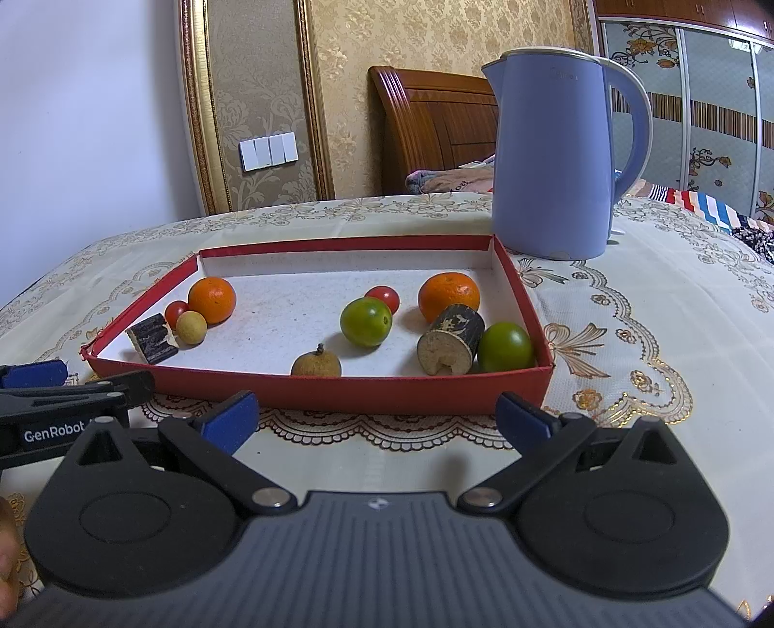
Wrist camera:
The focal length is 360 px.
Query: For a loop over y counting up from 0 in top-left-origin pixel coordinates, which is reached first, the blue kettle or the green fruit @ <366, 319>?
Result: the blue kettle
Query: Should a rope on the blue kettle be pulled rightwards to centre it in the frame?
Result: no
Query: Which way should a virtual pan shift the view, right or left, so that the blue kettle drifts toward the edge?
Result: left
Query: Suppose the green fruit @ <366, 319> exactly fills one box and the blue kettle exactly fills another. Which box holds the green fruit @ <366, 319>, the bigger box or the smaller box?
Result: the smaller box
